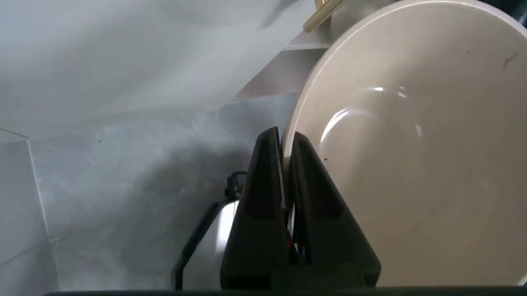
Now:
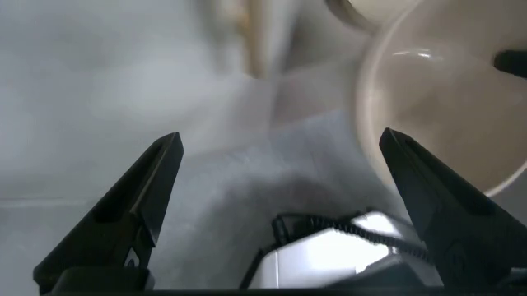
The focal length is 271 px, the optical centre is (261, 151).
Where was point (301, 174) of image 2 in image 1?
[243, 146]
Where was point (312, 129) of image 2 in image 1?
[256, 107]
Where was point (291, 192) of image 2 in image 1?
[232, 161]
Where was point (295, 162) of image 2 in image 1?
[238, 134]
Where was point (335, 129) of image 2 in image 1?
[275, 111]
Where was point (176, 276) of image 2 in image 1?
[107, 236]
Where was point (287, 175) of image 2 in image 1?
[230, 145]
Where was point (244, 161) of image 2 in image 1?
[192, 127]
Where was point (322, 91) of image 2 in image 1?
[277, 74]
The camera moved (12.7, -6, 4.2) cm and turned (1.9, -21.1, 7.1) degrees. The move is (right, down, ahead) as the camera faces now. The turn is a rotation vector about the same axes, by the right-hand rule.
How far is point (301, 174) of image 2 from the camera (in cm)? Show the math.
Same point in image 1: (243, 146)
Lens distortion: small
Without the rotation = (243, 146) rotated by (-1.9, 21.1, -7.1) degrees = (345, 151)
Shift in x = 345 - 301 = 44 px
Pixels from centre = 345 - 261 = 84 px
Depth = (focal length · move right - pixels from centre · move ahead) / shift = (271 · 12.7 - 84 · 4.2) / 44 = (3441.7 - 352.8) / 44 = 3088.9 / 44 = 70.2 cm
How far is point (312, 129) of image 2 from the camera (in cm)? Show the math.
Same point in image 1: (256, 107)
Lens distortion: small
Without the rotation = (256, 107) rotated by (-1.9, 21.1, -7.1) degrees = (354, 108)
Shift in x = 354 - 312 = 42 px
Pixels from centre = 354 - 261 = 93 px
Depth = (focal length · move right - pixels from centre · move ahead) / shift = (271 · 12.7 - 93 · 4.2) / 42 = (3441.7 - 390.6) / 42 = 3051.1 / 42 = 72.6 cm
